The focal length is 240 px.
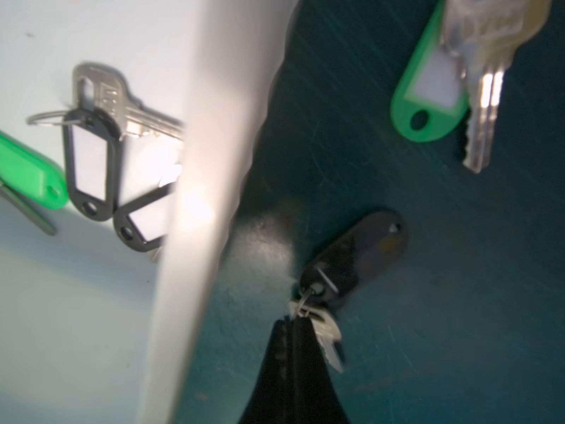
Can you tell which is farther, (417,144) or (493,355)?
(493,355)

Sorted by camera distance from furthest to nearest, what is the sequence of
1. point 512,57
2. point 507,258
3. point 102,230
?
point 102,230, point 507,258, point 512,57

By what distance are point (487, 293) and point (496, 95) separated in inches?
2.82

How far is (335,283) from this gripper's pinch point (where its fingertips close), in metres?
0.029

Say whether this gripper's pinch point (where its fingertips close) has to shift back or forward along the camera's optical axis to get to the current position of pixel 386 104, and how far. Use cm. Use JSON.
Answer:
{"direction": "back", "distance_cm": 1.9}

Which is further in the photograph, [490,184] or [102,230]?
[102,230]

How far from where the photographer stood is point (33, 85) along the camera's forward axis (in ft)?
0.284

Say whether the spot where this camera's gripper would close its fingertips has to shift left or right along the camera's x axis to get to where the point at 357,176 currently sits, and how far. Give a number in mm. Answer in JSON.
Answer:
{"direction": "right", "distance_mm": 23}

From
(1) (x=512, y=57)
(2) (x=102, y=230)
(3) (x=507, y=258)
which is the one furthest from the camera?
(2) (x=102, y=230)

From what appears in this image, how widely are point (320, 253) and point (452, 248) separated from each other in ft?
0.165

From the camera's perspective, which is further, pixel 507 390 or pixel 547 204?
pixel 507 390

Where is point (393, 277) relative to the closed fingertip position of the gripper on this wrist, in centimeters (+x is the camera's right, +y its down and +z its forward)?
(4.3, -2.3, 0.6)

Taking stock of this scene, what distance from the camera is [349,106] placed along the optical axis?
0.078 meters

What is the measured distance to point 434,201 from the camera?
0.283ft

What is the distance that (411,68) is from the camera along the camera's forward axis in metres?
0.071

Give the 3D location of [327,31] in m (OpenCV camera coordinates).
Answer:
(0.014, -0.051, 0.071)

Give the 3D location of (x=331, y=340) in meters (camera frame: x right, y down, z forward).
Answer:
(0.024, 0.058, 0.117)

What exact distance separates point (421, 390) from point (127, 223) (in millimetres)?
164

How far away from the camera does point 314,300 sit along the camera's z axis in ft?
0.353

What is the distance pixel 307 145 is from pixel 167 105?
5.2 centimetres

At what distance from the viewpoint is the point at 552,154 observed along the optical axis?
75mm

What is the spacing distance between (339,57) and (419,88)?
2.6 centimetres

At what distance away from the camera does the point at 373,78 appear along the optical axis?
74 millimetres

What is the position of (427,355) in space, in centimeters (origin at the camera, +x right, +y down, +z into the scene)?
(6.9, 6.4, 11.6)

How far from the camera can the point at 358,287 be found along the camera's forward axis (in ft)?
0.341

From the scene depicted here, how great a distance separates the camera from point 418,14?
0.066 m
